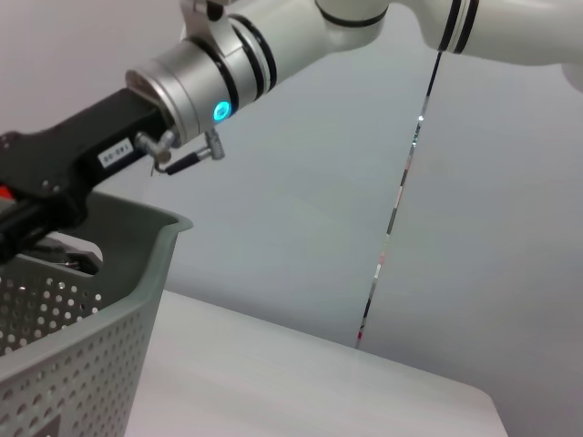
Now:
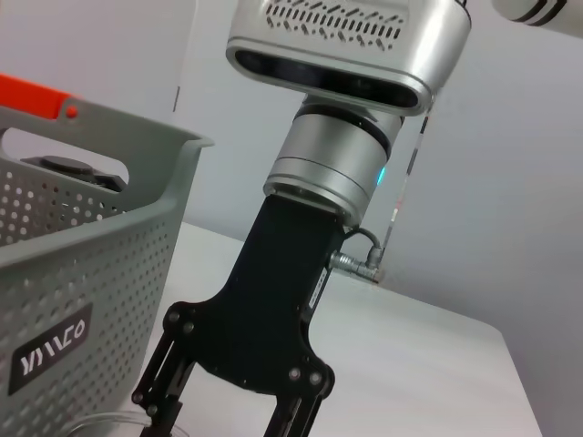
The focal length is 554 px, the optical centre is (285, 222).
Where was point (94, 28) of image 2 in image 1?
[70, 97]
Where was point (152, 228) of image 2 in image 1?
[126, 322]
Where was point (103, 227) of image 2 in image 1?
[70, 337]
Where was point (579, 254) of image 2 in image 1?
[563, 313]
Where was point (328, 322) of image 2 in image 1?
[313, 396]
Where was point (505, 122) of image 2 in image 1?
[481, 183]
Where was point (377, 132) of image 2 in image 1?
moved
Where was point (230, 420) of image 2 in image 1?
out of view
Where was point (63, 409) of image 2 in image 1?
out of view
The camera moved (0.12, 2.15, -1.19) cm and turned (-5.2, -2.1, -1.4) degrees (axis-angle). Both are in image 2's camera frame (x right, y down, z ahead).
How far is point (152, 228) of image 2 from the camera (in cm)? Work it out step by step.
In image 1: (126, 322)
Lens distortion: small
Without the rotation = (126, 322) rotated by (5.2, 2.1, 1.4) degrees = (148, 266)
Parallax in y = 266 - 228 = 38 px
Pixels from centre = 266 - 222 = 44 px
Depth = (focal length * move down - pixels from centre * move ahead) / parallax = (554 * 2.15 - 44 * (-1.19)) / 38 = (1191.1 - (-52.36)) / 38 = 1243.46 / 38 = 32.7 cm
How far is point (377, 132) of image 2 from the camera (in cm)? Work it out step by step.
In image 1: it moved, so can't triangulate
Estimated depth ≈ 26.1 cm
